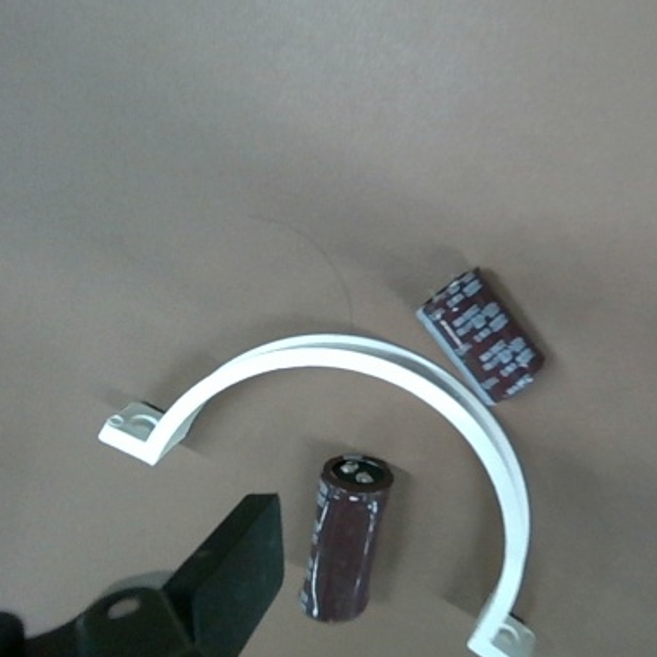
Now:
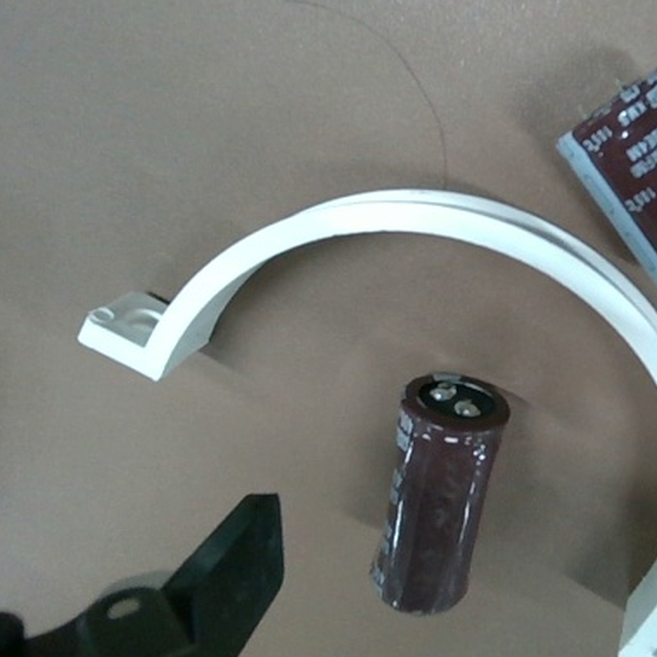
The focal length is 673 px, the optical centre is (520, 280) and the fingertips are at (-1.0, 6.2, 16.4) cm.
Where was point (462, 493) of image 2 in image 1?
[361, 536]
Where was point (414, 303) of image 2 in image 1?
[330, 408]
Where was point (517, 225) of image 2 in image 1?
[396, 362]
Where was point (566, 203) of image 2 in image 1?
[425, 343]
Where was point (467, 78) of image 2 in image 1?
[364, 264]
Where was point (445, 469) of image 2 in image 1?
[349, 519]
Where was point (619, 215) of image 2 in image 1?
[453, 356]
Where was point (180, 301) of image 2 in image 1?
[174, 410]
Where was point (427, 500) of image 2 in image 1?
[338, 541]
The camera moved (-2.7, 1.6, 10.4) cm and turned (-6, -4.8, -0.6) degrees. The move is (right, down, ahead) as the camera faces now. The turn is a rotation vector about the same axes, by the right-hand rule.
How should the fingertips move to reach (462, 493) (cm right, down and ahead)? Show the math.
In image 1: (361, 536)
Lens distortion: too large to triangulate
Depth ≈ 17.6 cm
Right of the camera = (x − centre x) × depth ÷ focal length = (462 − 520) × 17.6 ÷ 673 = -1.5 cm
Down from the camera = (y − centre y) × depth ÷ focal length = (493 − 280) × 17.6 ÷ 673 = 5.6 cm
From the fingertips = (right, down, depth) − fingertips = (-1.5, 5.6, 17.6) − (-1.0, 6.2, 16.4) = (-0.5, -0.6, 1.2) cm
Between the fingers? maybe
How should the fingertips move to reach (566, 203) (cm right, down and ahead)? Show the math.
In image 1: (425, 343)
Lens distortion: small
With the camera's turn undone = (425, 343) rotated by (6, 4.8, 0.6) degrees = (482, 271)
Parallax in x = 482 − 566 = -84 px
Pixels from centre = 482 − 520 = -38 px
Depth = (focal length × move right − pixels from centre × move ahead) ÷ parallax = (673 × (-2.7) − (-38) × 10.4) ÷ (-84) = (-1817.1 − (-395.2)) ÷ (-84) = -1421.9 ÷ (-84) = 16.9 cm
Right of the camera = (x − centre x) × depth ÷ focal length = (566 − 520) × 16.9 ÷ 673 = 1.2 cm
Down from the camera = (y − centre y) × depth ÷ focal length = (203 − 280) × 16.9 ÷ 673 = -1.9 cm
From the fingertips = (right, down, depth) − fingertips = (1.2, -1.9, 16.9) − (-1.0, 6.2, 16.4) = (2.2, -8.1, 0.5) cm
Between the fingers? no
